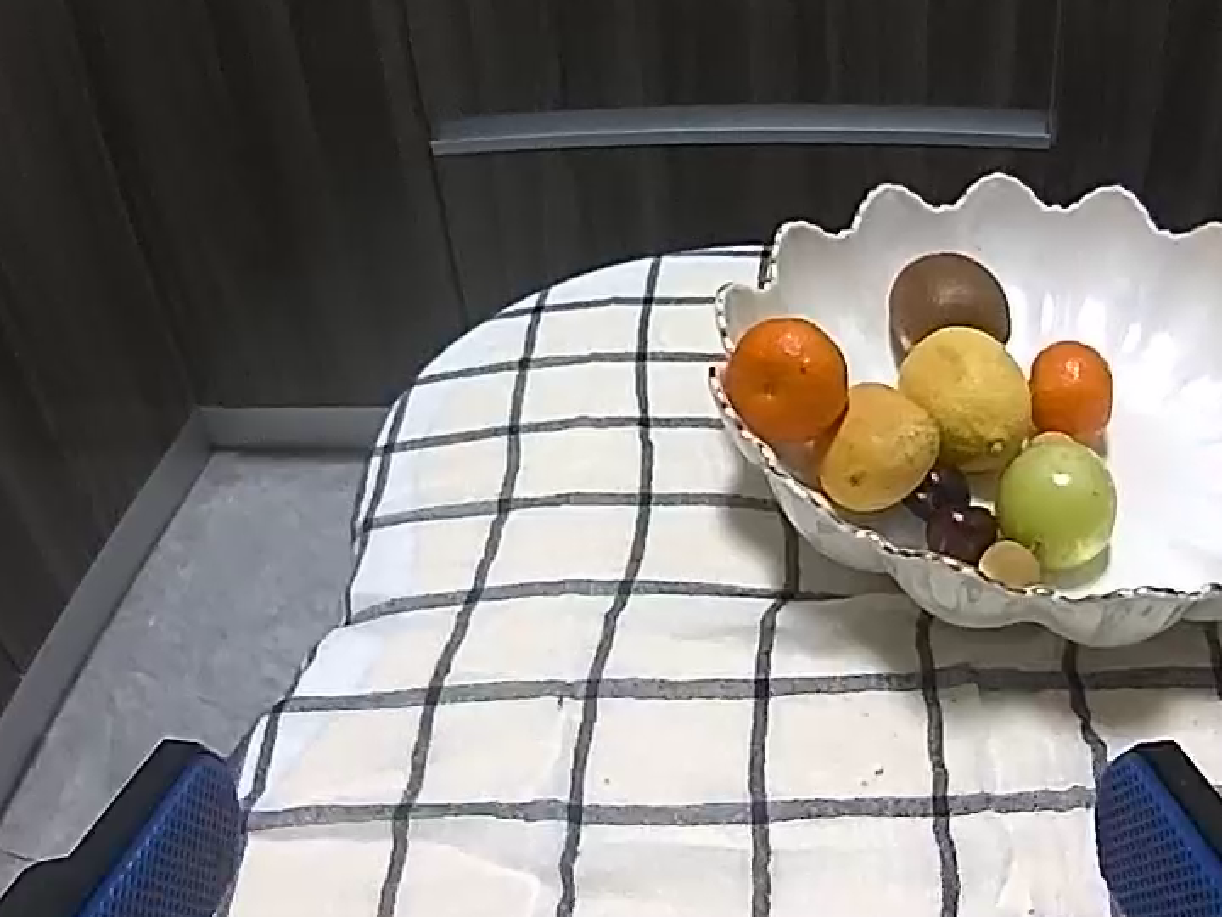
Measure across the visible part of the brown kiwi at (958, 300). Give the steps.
Physical size ≈ 5.5 cm
Opposite edges: (888, 311), (1004, 293)
Apparent size = √((1004 − 888)² + (311 − 293)²) = 117 px
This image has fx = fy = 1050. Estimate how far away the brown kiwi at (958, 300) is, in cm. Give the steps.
Distance from the camera = focal length × physical size ÷ apparent size = 1050 × 5.5 ÷ 117 = 49.4 cm
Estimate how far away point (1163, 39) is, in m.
0.809
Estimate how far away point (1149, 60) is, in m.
0.823
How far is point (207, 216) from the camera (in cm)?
105.0
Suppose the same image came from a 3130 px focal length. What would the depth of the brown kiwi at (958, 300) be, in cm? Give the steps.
Distance from the camera = focal length × physical size ÷ apparent size = 3130 × 5.5 ÷ 117 = 147.1 cm
